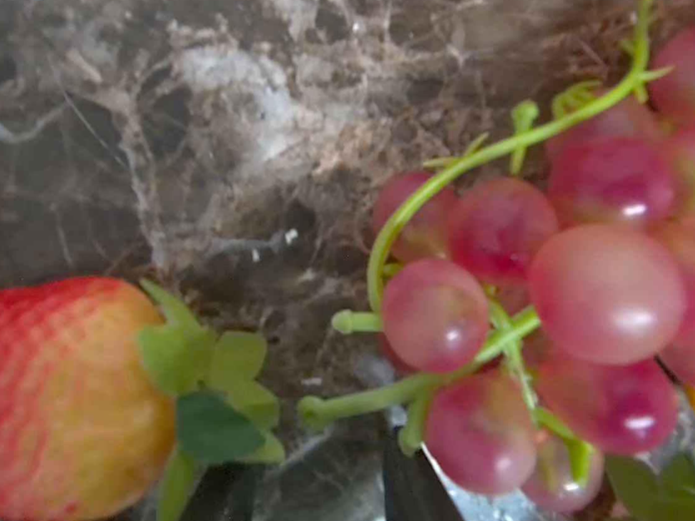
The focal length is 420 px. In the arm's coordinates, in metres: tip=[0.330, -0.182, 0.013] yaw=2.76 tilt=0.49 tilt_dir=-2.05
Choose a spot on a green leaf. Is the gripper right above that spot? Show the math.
Green leaf: pixel (217, 432)
Spot straight below the gripper: (314, 445)
Gap right in the image ≈ -0.017 m
Gap up in the image ≈ 0.017 m
Image right, in the arm's axes = (cos(yaw), sin(yaw)) = (cos(2.76), sin(2.76)) = (-0.928, 0.372)
Image up, in the arm's axes = (-sin(yaw), cos(yaw)) = (-0.372, -0.928)
Move = gap right · image right + gap up · image up = -0.017 · (-0.928, 0.372) + 0.017 · (-0.372, -0.928) = (0.009, -0.022) m
Target = tip + move = (0.330, -0.182) + (0.009, -0.022) = (0.339, -0.204) m
Distance to move = √(0.009² + (-0.022)²) = 0.024 m
Lined up (within 0.02 m)? 0.024 ≥ 0.02, so no
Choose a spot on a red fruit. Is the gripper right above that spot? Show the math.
Red fruit: pixel (29, 416)
Spot straight below the gripper: (314, 445)
Gap right in the image ≈ -0.046 m
Gap up in the image ≈ 0.020 m
Image right, in the arm's axes = (cos(yaw), sin(yaw)) = (cos(2.76), sin(2.76)) = (-0.928, 0.372)
Image up, in the arm's axes = (-sin(yaw), cos(yaw)) = (-0.372, -0.928)
Move = gap right · image right + gap up · image up = -0.046 · (-0.928, 0.372) + 0.020 · (-0.372, -0.928) = (0.035, -0.036) m
Target = tip + move = (0.330, -0.182) + (0.035, -0.036) = (0.365, -0.218) m
Distance to move = √(0.035² + (-0.036)²) = 0.050 m
Lined up (within 0.02 m)? 0.050 ≥ 0.02, so no
